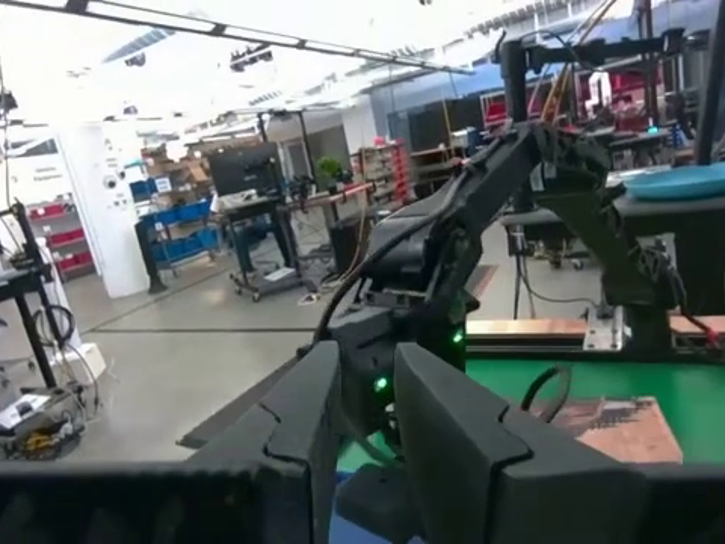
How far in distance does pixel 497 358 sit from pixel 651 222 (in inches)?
14.58

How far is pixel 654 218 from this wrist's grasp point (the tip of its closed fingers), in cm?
96.1

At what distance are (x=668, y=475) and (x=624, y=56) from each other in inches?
48.76

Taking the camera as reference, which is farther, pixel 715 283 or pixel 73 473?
pixel 715 283

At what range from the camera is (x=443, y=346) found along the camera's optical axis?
1.387 ft

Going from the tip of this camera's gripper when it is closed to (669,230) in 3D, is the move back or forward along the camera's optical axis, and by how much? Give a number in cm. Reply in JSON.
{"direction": "forward", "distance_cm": 79.7}

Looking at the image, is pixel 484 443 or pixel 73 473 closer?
pixel 73 473

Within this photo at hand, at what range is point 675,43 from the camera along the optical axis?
3.306 feet

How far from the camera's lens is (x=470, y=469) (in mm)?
65

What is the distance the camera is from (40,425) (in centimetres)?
323.8

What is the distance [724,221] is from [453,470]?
39.17 inches

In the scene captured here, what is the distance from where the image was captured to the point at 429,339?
422 millimetres

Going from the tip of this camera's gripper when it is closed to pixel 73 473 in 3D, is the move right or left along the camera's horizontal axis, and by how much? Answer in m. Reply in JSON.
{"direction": "left", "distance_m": 0.022}

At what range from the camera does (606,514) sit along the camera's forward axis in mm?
40

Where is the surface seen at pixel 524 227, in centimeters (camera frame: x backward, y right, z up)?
(-125.5, 40.2, 11.1)

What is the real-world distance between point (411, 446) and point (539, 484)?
4.3 centimetres

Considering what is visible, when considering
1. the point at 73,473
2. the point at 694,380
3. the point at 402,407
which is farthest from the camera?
the point at 694,380

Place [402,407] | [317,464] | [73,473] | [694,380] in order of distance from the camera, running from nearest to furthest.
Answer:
1. [73,473]
2. [317,464]
3. [402,407]
4. [694,380]

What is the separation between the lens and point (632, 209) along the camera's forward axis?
0.94 m

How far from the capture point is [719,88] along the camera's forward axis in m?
0.83

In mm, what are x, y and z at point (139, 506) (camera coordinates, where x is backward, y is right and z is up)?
(-34, -16, -17)

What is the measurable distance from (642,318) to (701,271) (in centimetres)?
19.0

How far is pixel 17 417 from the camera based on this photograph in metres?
3.20

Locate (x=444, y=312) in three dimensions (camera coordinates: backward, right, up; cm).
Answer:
(-42.6, 6.9, -3.4)

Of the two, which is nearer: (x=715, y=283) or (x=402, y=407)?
(x=402, y=407)

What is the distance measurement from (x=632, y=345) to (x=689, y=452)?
0.789ft

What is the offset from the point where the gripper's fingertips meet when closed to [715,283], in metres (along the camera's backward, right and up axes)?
(-0.797, 0.620, 0.000)
